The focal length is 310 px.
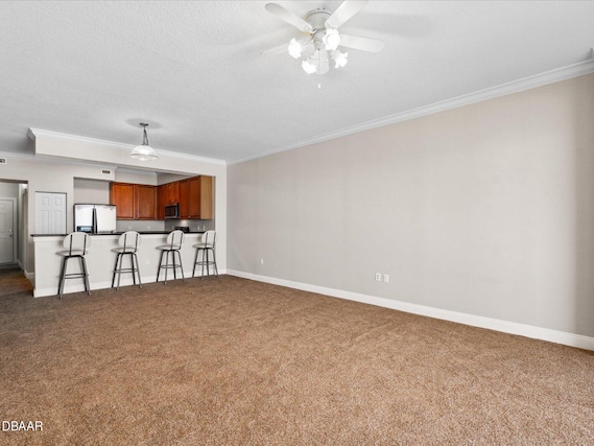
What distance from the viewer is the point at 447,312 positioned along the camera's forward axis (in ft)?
12.3

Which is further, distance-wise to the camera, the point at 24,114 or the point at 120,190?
the point at 120,190

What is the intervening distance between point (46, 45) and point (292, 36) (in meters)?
1.97

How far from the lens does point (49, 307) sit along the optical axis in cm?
428

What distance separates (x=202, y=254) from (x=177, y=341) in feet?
13.1

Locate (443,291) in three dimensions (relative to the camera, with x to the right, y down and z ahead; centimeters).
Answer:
(179, 84, 378)

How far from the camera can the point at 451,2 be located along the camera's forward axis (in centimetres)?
205

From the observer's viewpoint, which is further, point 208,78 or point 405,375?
point 208,78

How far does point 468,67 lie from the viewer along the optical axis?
2.92 m

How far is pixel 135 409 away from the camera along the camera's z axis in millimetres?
1917

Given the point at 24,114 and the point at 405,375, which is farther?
the point at 24,114

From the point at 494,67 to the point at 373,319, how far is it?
2930 millimetres

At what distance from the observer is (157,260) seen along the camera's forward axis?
6.34 m

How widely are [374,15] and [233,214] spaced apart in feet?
17.6

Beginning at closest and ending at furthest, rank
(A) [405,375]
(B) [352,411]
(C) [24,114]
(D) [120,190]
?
(B) [352,411], (A) [405,375], (C) [24,114], (D) [120,190]

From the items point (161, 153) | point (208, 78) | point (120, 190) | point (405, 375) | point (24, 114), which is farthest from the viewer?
point (120, 190)

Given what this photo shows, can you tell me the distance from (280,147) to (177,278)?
351 cm

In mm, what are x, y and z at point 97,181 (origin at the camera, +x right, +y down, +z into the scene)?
(-4916, -1028, 7532)

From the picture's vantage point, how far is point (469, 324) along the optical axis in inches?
140

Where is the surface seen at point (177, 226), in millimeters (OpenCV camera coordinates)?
(-3178, 85, 8176)

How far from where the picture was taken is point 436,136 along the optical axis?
12.7 feet

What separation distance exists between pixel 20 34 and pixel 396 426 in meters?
3.75

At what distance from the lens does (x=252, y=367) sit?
250 cm
